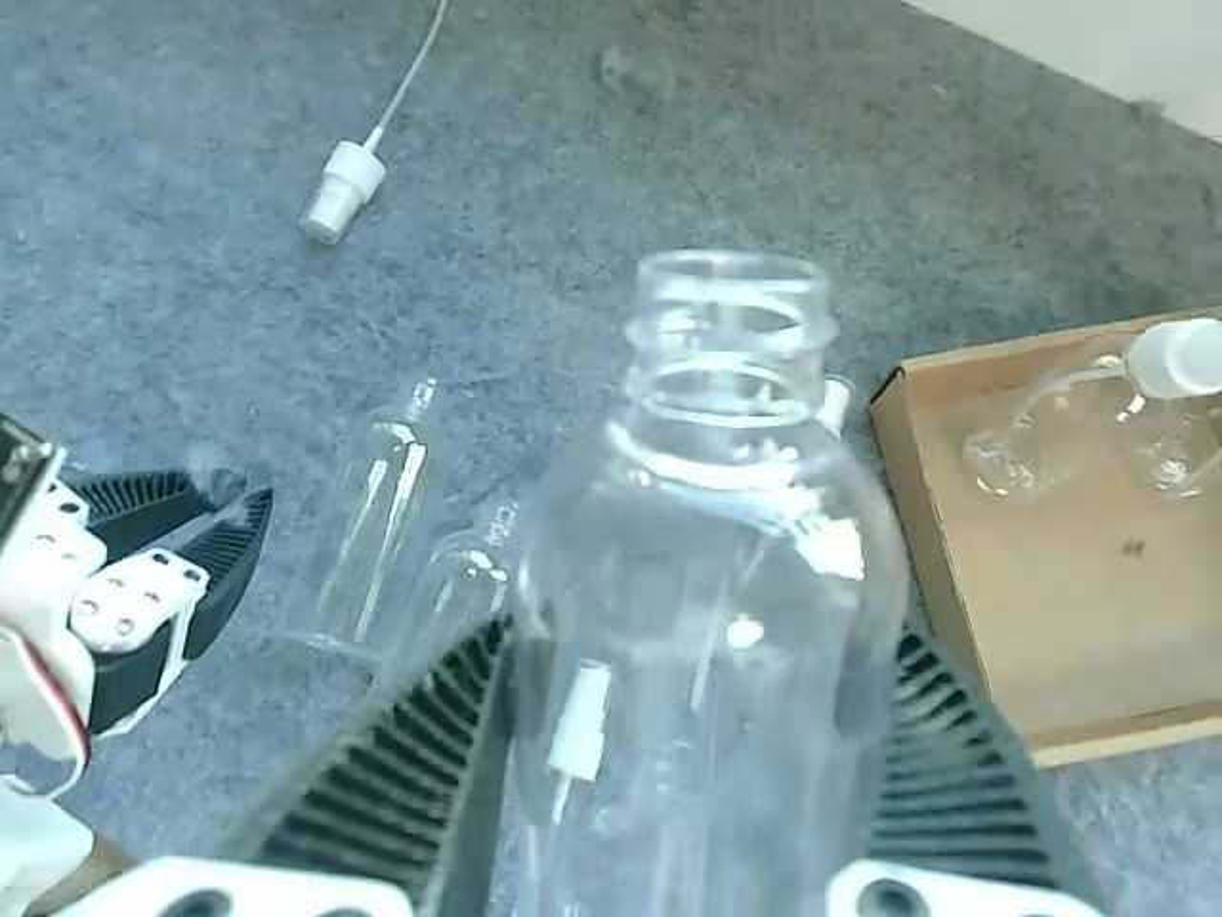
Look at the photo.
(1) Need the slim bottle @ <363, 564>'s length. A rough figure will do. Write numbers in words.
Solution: Twelve centimetres.
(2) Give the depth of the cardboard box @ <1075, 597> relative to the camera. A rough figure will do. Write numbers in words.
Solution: Thirty-five centimetres.
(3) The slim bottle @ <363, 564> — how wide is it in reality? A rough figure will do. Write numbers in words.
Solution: Four centimetres.
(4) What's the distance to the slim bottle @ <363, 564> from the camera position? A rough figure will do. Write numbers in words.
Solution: Thirty-four centimetres.
